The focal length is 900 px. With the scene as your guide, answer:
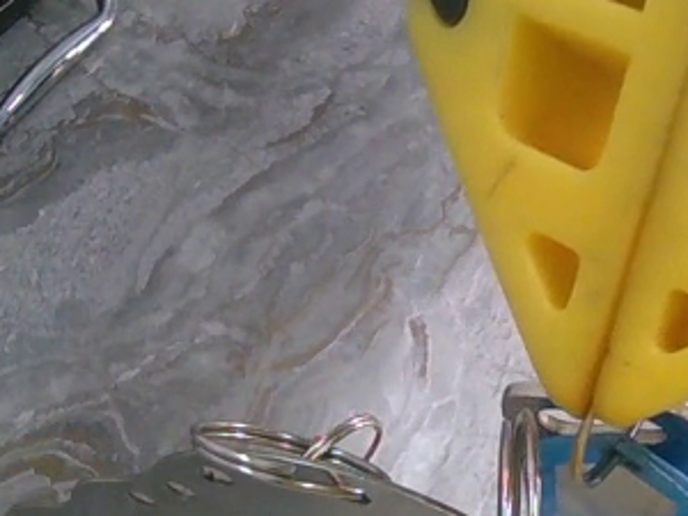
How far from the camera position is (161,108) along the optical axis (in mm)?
391

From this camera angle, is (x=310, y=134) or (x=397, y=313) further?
(x=310, y=134)

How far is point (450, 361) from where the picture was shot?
0.304 m

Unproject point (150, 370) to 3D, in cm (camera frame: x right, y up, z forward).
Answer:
(-6.4, -3.8, 31.5)

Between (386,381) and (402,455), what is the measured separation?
2.7cm

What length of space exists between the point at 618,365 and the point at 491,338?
0.786ft

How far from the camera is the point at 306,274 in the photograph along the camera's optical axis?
0.333 metres

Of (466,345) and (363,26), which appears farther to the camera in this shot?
(363,26)

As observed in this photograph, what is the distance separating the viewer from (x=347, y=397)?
0.987ft

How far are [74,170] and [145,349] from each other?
0.305 ft

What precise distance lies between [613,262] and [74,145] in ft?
1.118

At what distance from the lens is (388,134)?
370 mm

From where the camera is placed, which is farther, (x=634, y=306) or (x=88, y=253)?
(x=88, y=253)

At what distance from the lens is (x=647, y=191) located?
65mm

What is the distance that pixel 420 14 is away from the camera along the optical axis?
2.95 inches

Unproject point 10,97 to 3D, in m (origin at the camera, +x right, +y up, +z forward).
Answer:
(-0.133, 0.065, 0.387)

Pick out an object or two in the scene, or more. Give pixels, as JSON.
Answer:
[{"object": "blue key", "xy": [654, 512]}, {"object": "keyring", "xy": [519, 485]}]

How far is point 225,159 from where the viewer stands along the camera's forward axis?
1.214 feet
